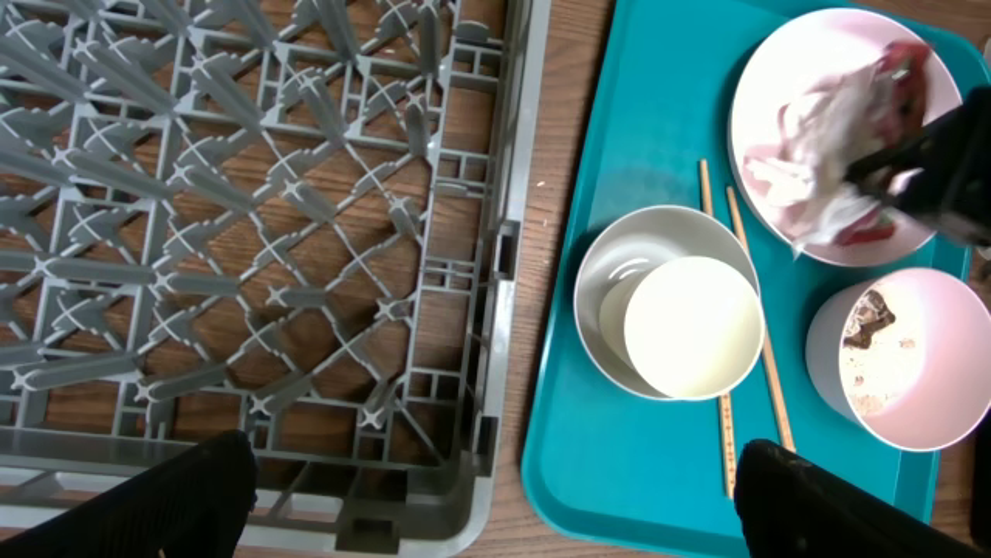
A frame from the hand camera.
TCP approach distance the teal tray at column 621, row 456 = 19 cm
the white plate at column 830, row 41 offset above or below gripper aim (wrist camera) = 7 cm up
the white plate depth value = 37 cm
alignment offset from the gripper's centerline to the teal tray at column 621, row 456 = 9 cm right / 19 cm down
